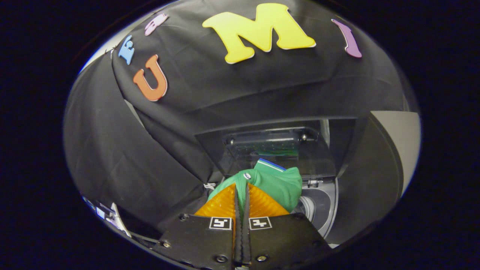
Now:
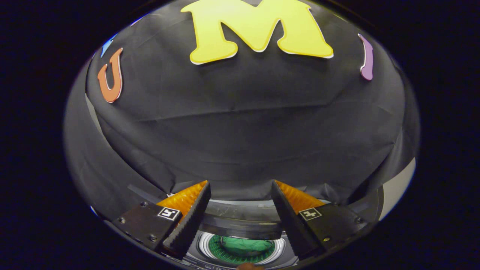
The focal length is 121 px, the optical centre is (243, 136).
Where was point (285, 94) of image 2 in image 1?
[294, 76]
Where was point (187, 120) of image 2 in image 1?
[227, 104]
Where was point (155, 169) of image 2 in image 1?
[195, 158]
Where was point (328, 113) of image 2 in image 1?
[331, 87]
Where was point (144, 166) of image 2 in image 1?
[184, 156]
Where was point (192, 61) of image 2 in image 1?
[227, 62]
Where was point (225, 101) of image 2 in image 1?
[254, 86]
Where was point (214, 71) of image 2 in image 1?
[242, 66]
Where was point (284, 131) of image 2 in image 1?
[301, 105]
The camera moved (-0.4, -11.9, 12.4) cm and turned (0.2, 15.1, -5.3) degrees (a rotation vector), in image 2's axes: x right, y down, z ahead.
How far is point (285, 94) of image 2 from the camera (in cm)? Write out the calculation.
Same point in image 1: (294, 76)
Lens distortion: too large to triangulate
Depth by eye ≈ 30.7 cm
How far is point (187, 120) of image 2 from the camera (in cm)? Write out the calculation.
Same point in image 1: (227, 104)
Lens distortion: too large to triangulate
Depth by eye ≈ 38.7 cm
